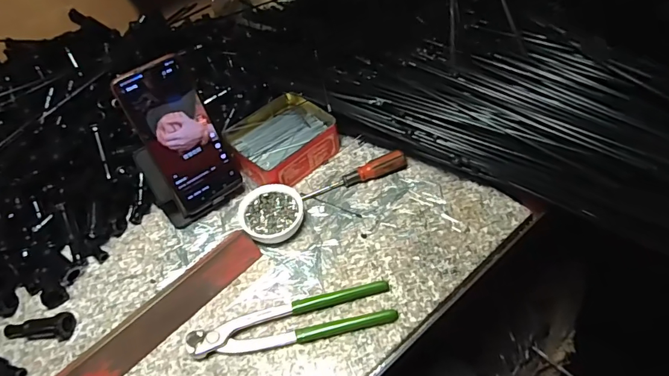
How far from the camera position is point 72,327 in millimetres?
464

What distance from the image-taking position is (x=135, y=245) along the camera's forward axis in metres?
0.526

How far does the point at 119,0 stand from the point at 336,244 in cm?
50.2

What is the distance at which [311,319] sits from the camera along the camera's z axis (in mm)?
448

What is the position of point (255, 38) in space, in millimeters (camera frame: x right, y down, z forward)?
(-116, -219, 654)

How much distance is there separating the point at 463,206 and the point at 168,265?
1.129ft

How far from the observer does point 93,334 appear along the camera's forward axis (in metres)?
0.458

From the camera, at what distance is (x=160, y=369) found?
42.9cm

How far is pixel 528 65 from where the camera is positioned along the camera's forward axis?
0.485 m

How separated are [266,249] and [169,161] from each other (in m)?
0.145

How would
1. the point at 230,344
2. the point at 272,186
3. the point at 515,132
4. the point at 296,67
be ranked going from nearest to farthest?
the point at 230,344, the point at 515,132, the point at 272,186, the point at 296,67

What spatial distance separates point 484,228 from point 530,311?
511mm

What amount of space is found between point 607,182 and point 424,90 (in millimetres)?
213

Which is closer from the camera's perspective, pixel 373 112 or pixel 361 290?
pixel 361 290

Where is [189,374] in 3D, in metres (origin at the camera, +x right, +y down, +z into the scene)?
(-0.137, 0.177, 0.423)

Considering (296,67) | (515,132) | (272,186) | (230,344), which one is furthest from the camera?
(296,67)

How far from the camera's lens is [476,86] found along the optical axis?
1.640 ft

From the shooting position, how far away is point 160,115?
1.568ft

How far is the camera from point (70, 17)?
2.069 ft

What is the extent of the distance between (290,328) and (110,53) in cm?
45.4

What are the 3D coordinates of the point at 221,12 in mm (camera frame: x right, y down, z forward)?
(-180, -279, 710)

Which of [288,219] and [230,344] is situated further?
[288,219]
